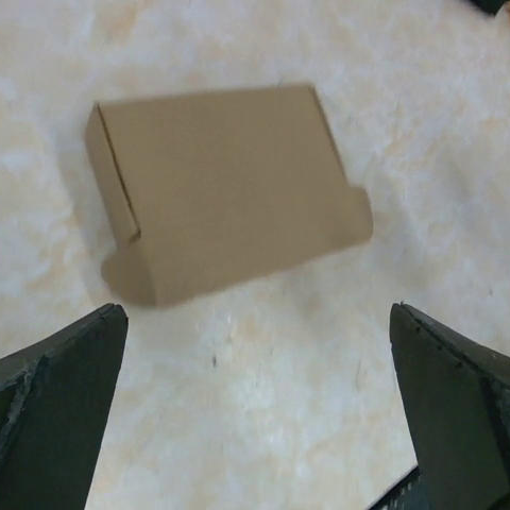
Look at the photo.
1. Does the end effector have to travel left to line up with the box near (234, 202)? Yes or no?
Yes
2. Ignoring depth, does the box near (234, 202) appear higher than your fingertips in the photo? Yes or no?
Yes
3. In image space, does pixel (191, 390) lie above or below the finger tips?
Below
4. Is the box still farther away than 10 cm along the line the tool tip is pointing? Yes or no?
Yes
